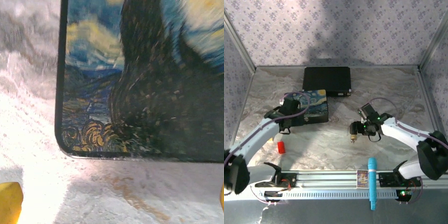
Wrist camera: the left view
How far left or right of the fingertips is the painted box located at (165, 72)? Answer in centimeters.
Answer:
2.5 cm to the right, roughly.
on the wrist cam picture how far up or down is the painted box located at (165, 72) from where the fingers aim
Answer in centimeters.
Answer:
Moving 4.7 cm up aligns it.
What is the projected distance from the fingertips to the painted box located at (165, 72) along the approach direction? Answer in centimeters.
Answer:
Approximately 4.2 cm.
